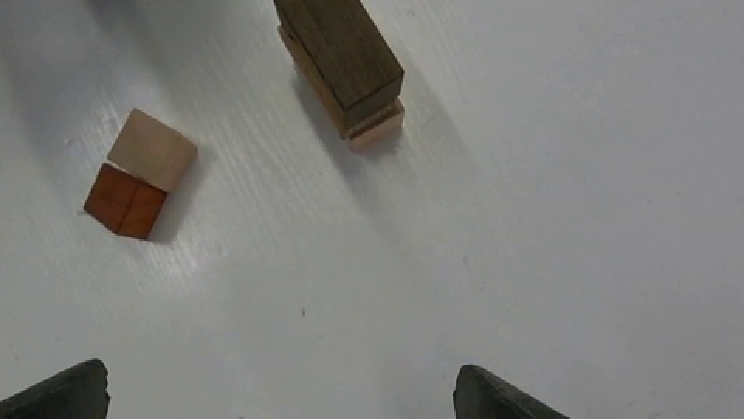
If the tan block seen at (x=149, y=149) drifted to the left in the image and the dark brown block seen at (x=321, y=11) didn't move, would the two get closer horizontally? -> no
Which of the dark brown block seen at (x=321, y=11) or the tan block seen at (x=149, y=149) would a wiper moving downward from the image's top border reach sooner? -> the dark brown block
